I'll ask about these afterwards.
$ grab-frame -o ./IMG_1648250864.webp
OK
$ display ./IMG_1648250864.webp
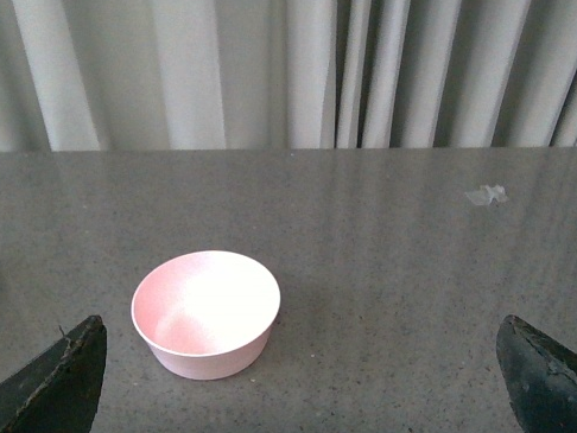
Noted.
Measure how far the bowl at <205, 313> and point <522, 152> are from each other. Approximately 55.6cm.
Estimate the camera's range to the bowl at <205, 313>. Roughly 41.5cm.
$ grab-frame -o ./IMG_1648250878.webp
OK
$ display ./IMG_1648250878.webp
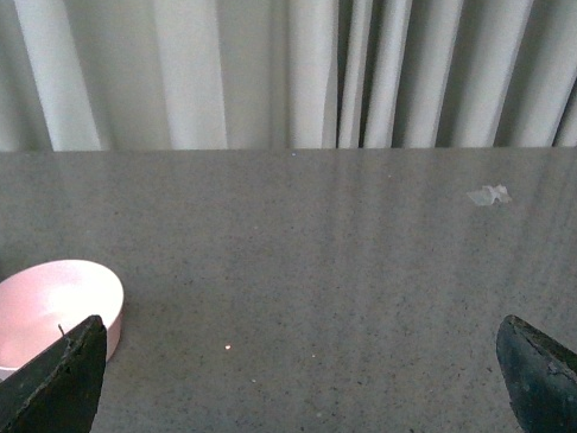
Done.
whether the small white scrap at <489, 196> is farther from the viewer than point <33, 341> yep
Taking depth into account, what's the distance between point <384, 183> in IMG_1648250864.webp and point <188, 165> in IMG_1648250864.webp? approx 27.0cm
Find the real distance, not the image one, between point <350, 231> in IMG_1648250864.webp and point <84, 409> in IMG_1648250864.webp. I get 46.1cm.
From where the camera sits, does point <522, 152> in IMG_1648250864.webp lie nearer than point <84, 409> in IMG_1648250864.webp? nope
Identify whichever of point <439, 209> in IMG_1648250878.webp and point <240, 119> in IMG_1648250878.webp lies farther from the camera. Probably point <240, 119> in IMG_1648250878.webp.
